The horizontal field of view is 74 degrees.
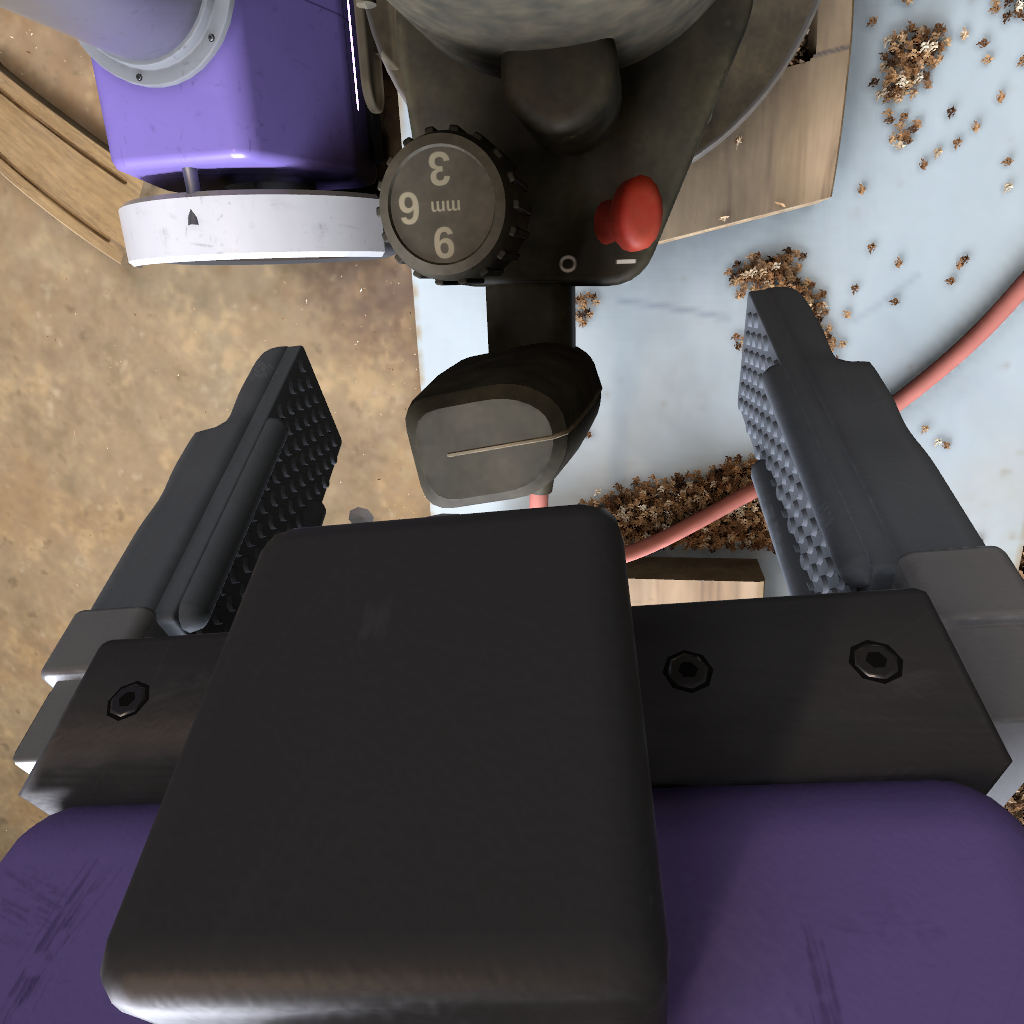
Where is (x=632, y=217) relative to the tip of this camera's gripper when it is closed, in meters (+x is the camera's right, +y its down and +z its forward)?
(0.028, -0.043, 0.018)

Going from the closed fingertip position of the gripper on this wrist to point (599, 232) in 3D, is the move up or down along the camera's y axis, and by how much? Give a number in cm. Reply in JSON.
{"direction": "up", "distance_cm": 4.9}

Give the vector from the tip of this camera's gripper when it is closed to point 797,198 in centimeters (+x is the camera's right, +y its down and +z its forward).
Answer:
(10.6, -8.8, 10.6)

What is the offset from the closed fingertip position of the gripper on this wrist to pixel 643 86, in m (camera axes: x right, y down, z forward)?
(0.033, -0.086, 0.033)

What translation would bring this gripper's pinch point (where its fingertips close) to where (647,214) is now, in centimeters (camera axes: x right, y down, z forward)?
(3.1, -4.4, 1.8)

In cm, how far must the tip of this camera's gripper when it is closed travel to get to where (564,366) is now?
3.1

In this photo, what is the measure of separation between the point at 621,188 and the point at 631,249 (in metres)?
0.015

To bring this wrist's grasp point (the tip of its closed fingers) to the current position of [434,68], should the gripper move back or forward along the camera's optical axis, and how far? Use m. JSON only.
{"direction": "forward", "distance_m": 0.041}

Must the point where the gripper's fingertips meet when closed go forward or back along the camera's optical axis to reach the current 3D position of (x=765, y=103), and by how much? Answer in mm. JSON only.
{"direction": "forward", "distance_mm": 99}

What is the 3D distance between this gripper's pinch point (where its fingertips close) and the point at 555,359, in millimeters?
34

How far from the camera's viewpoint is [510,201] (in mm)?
165

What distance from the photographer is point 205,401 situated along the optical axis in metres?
1.230

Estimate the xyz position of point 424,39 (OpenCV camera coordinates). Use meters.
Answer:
(-0.025, -0.134, 0.195)

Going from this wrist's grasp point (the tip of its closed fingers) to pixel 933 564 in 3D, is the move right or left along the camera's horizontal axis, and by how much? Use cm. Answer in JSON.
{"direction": "right", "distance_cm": 4.8}

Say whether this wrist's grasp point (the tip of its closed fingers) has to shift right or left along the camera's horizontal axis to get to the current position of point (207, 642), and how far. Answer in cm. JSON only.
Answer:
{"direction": "left", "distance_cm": 3.9}

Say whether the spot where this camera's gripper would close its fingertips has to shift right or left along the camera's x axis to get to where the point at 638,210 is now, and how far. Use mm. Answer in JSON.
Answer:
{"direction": "right", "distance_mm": 29}

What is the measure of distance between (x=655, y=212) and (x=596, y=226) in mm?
28

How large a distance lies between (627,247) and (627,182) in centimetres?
1.5

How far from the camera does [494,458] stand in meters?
0.159

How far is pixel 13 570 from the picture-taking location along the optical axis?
143.6 cm
